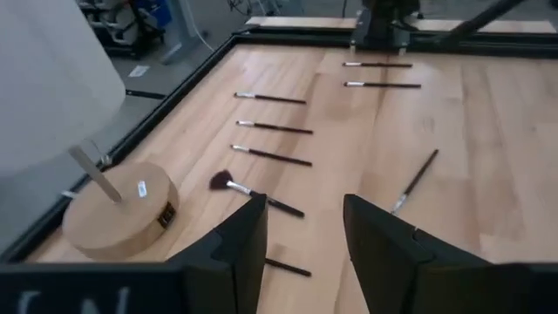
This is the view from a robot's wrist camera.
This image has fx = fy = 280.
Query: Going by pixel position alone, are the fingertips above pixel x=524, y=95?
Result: no
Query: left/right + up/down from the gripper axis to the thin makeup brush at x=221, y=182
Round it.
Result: left: 10 centimetres / down: 12 centimetres
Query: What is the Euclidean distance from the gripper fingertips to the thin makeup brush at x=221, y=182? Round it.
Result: around 32 centimetres
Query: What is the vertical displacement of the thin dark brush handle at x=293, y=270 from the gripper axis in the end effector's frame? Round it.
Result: down: 16 centimetres
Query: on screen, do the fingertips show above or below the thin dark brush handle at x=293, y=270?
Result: above
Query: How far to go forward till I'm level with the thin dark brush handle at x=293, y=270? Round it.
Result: around 15 centimetres
